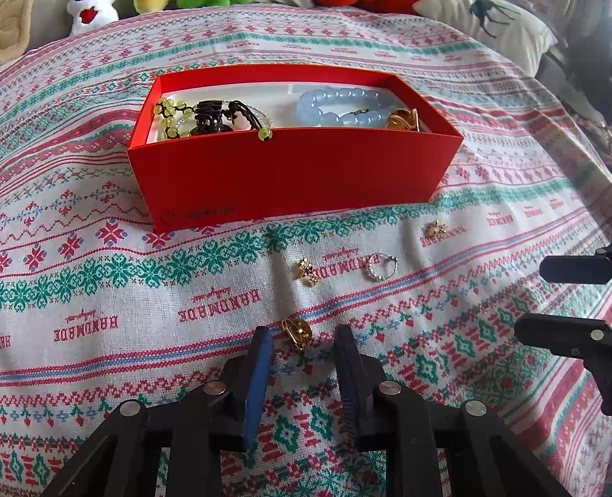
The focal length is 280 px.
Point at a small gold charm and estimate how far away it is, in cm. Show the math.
Position in the image: (298, 330)
Edges: (289, 318), (307, 343)
Size in the image = sqrt((307 - 289)^2 + (343 - 318)^2) = 31 px
Physical size ≈ 1.4 cm
Distance = focal length * physical size / size in the image = 280 * 1.4 / 31 = 12.6 cm
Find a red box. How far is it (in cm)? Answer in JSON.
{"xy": [194, 182], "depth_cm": 12.2}
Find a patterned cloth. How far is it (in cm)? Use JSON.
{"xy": [113, 311], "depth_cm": 10.8}
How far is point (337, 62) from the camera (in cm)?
30.4
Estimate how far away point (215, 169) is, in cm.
12.0
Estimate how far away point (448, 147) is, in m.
0.14
